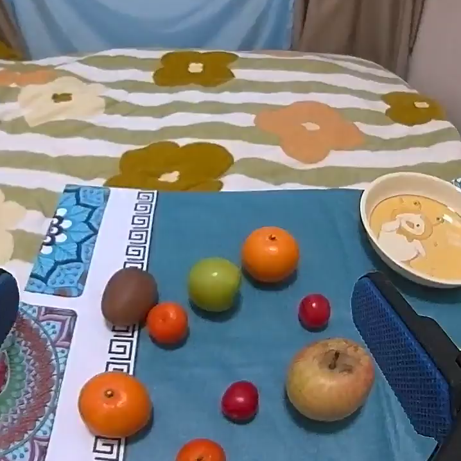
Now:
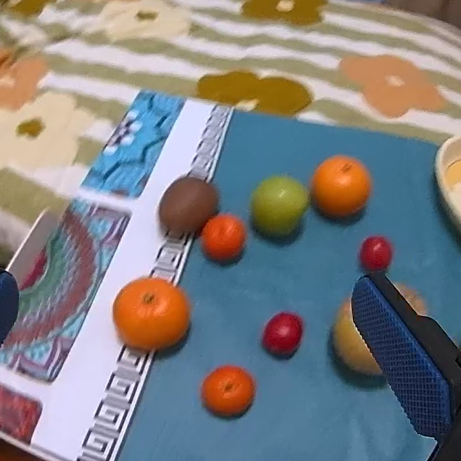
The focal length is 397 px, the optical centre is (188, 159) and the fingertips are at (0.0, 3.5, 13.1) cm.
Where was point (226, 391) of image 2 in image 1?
out of view
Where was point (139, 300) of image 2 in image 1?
[101, 395]
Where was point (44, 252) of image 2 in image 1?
[3, 360]
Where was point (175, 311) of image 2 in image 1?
[136, 399]
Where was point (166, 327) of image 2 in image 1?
[131, 415]
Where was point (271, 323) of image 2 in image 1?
[227, 394]
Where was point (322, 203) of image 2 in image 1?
[255, 273]
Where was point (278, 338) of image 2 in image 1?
[237, 406]
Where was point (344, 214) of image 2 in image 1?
[277, 280]
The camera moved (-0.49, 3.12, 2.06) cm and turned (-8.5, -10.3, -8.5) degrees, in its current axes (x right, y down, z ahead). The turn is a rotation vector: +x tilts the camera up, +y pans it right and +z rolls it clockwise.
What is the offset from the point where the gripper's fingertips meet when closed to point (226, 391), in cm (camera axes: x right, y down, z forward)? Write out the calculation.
Match in image 1: out of view, so can't triangulate
Depth ~ 23.2 cm
Right of the camera ~ 2.6 cm
Down from the camera ~ 15.6 cm
From the fingertips = (right, down, depth) - fingertips = (2.6, 15.6, 23.2) - (0.0, 3.5, 13.1) = (2.6, 12.1, 10.1) cm
If I closed now, would that point be between the fingertips? no
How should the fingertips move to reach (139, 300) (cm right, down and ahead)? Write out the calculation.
Match in image 1: (101, 395)
Lens distortion: too large to triangulate
Depth ~ 26.8 cm
Right of the camera ~ -3.5 cm
Down from the camera ~ 10.0 cm
From the fingertips = (right, down, depth) - fingertips = (-3.5, 10.0, 26.8) - (0.0, 3.5, 13.1) = (-3.5, 6.5, 13.7) cm
If I closed now, would that point be between the fingertips? no
